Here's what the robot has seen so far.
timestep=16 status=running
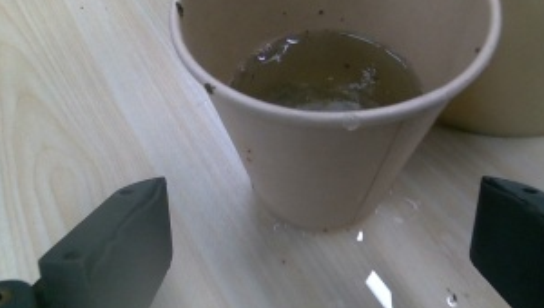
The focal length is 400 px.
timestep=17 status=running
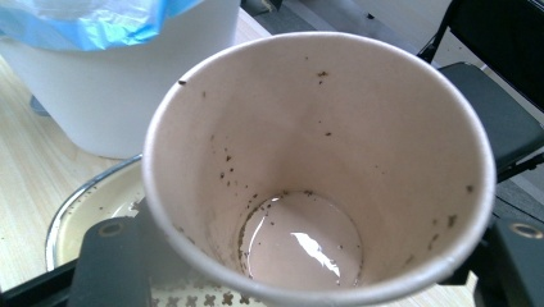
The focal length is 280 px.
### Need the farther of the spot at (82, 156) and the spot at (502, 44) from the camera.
Probably the spot at (502, 44).

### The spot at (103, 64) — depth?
Approximately 19.9 centimetres.

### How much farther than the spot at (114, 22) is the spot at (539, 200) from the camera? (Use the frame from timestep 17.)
About 114.0 centimetres further away.

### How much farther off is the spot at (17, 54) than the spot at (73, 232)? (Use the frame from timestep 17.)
About 2.9 centimetres further away.

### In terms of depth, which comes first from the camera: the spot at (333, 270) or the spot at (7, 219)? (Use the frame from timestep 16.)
The spot at (333, 270), by the look of it.

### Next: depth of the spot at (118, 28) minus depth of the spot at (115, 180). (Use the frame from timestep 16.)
The spot at (118, 28) sits 5.2 centimetres further back.

